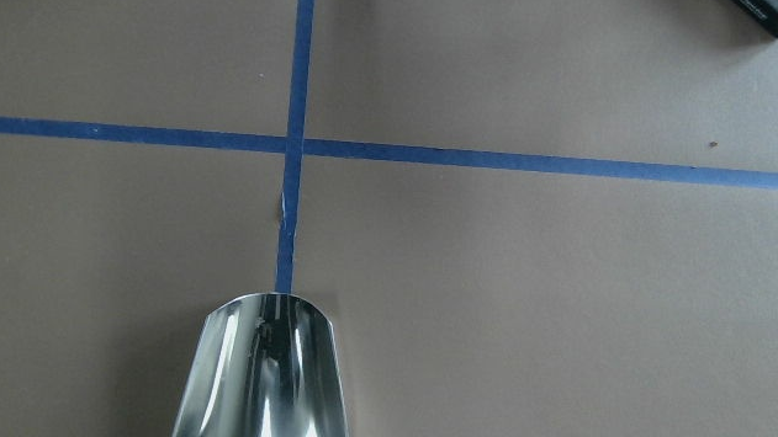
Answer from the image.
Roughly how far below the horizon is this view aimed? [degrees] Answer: 86
